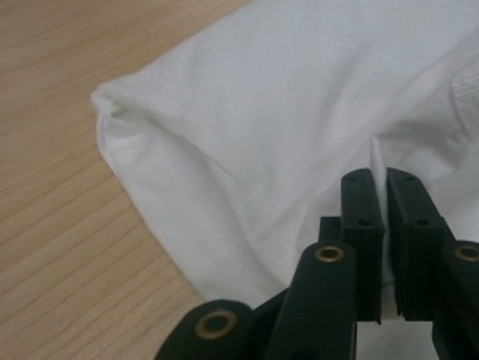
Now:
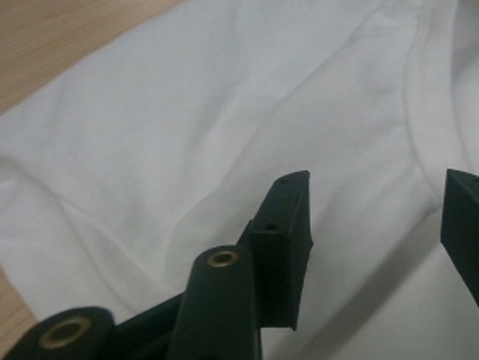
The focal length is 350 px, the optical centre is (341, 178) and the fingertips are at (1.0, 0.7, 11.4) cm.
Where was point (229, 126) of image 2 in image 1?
[356, 99]
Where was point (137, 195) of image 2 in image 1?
[273, 161]
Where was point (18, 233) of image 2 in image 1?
[155, 185]
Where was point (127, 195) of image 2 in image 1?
[265, 160]
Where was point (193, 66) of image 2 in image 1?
[318, 38]
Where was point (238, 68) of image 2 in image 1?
[363, 42]
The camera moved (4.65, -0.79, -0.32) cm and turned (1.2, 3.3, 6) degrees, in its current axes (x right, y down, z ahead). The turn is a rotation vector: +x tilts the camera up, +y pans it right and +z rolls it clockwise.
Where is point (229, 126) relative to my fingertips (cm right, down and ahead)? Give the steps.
Match in image 1: (356, 99)
Lens distortion: small
With the camera's turn undone = (356, 99) rotated by (-1.2, -3.3, -6) degrees = (328, 107)
Disparity in x = 328 − 229 = 99 px
Pixels from centre = 328 − 341 = -13 px
Depth = (focal length × move right − pixels from centre × move ahead) / disparity = (350 × 4.65 − (-13) × (-0.32)) / 99 = (1627.5 − 4.16) / 99 = 1623.34 / 99 = 16.4 cm
Right of the camera = (x − centre x) × depth / focal length = (229 − 341) × 16.4 / 350 = -5.2 cm
Down from the camera = (y − centre y) × depth / focal length = (126 − 178) × 16.4 / 350 = -2.4 cm
From the fingertips = (right, down, depth) − fingertips = (-5.2, -2.4, 16.4) − (1.0, 0.7, 11.4) = (-6.2, -3.1, 5.0) cm
Between the fingers? no
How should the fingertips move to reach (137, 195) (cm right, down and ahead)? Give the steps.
Match in image 1: (273, 161)
Lens distortion: small
With the camera's turn undone = (273, 161) rotated by (-1.2, -3.3, -6) degrees = (251, 177)
Disparity in x = 251 − 137 = 114 px
Pixels from centre = 251 − 341 = -90 px
Depth = (focal length × move right − pixels from centre × move ahead) / disparity = (350 × 4.65 − (-90) × (-0.32)) / 114 = (1627.5 − 28.8) / 114 = 1598.7 / 114 = 14.0 cm
Right of the camera = (x − centre x) × depth / focal length = (137 − 341) × 14.0 / 350 = -8.2 cm
Down from the camera = (y − centre y) × depth / focal length = (195 − 178) × 14.0 / 350 = 0.7 cm
From the fingertips = (right, down, depth) − fingertips = (-8.2, 0.7, 14.0) − (1.0, 0.7, 11.4) = (-9.2, 0.0, 2.6) cm
Between the fingers? no
